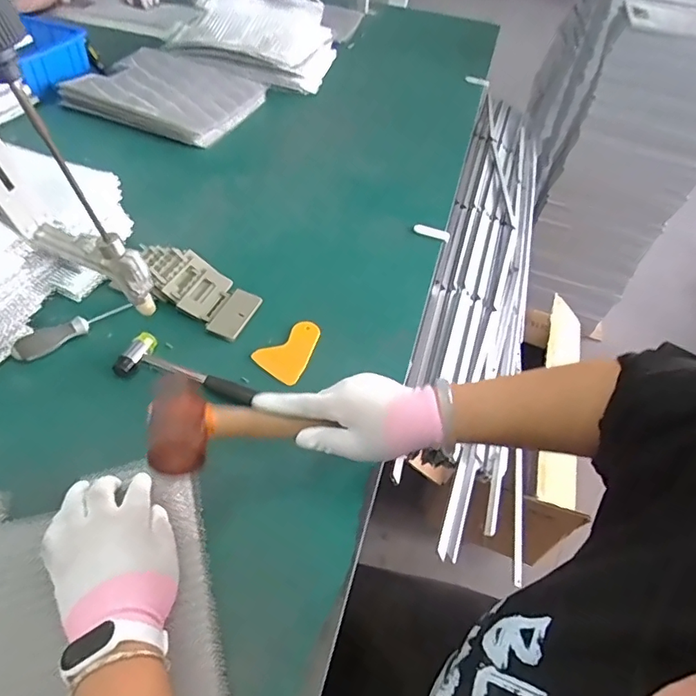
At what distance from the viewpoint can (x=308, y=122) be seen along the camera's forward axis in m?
1.147

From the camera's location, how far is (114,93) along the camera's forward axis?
1.001 meters

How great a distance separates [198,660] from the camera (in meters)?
0.417

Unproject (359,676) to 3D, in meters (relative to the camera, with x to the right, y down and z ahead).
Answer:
(0.015, 0.416, 0.638)

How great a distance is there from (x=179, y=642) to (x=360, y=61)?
4.622 feet

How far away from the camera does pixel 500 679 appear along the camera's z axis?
282 millimetres

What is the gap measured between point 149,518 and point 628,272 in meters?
1.615

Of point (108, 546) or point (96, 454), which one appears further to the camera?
point (96, 454)

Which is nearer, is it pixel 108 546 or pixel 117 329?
pixel 108 546

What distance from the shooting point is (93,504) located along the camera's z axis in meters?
0.444

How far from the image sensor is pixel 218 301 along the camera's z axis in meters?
0.698

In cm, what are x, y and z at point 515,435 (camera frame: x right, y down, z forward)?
(15.8, 8.3, 47.4)

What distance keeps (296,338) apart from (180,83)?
2.344 feet

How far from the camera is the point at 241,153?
956 millimetres

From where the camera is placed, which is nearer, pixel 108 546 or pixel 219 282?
pixel 108 546

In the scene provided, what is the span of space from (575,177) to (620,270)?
0.403 m

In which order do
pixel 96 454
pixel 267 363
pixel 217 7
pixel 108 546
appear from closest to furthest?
pixel 108 546 < pixel 96 454 < pixel 267 363 < pixel 217 7

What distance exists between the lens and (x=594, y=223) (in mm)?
1510

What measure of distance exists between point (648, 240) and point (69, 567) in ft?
5.399

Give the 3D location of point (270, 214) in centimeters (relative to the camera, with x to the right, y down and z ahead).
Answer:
(-13.2, -22.9, 86.1)

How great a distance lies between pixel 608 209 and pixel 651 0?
0.508 metres

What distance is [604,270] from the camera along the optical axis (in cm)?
163.6

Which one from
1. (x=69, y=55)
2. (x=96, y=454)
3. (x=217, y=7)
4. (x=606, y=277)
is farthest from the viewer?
(x=606, y=277)
